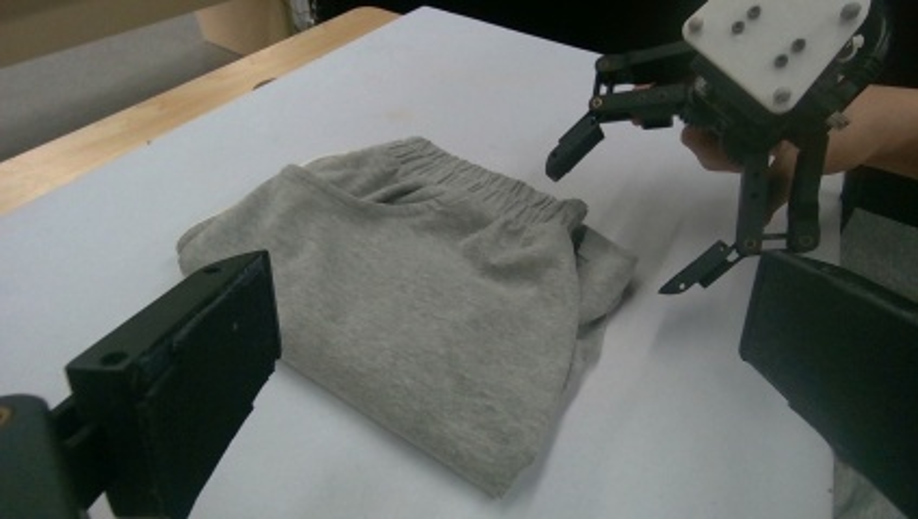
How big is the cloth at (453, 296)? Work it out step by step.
Real size ≈ 20.6 cm
Opposite edges: (271, 180), (572, 372)
Apparent size = √((572 − 271)² + (372 − 180)²) = 357 px
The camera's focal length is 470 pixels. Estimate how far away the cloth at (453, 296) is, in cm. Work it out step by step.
Depth = focal length × real size ÷ apparent size = 470 × 20.6 ÷ 357 = 27.1 cm
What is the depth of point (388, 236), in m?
0.282
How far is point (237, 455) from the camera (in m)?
0.217
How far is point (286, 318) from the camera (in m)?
0.238
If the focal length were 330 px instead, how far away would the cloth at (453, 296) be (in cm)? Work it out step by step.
Depth = focal length × real size ÷ apparent size = 330 × 20.6 ÷ 357 = 19.0 cm
